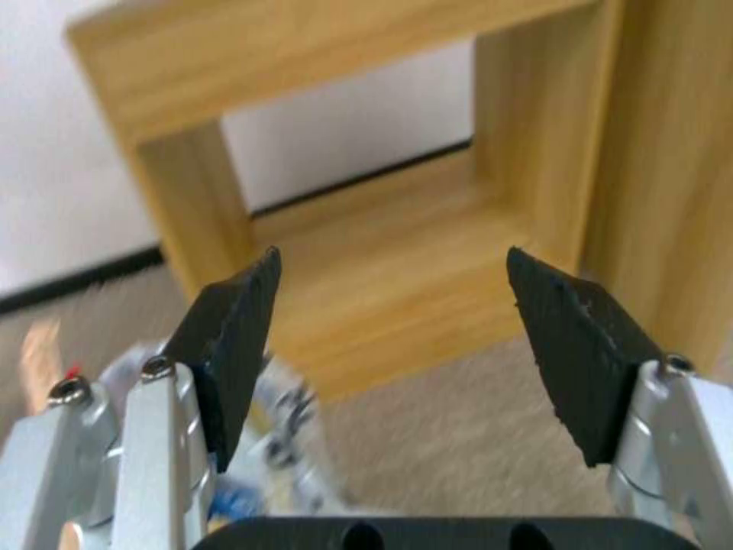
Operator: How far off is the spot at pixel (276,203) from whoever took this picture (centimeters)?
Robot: 101.6
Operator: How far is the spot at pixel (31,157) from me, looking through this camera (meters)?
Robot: 0.872
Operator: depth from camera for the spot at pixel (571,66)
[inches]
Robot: 21.1
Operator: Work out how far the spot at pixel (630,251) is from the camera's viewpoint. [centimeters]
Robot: 63.4
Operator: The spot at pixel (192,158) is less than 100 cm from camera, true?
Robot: Yes.
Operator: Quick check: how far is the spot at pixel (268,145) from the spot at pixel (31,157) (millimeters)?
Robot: 548
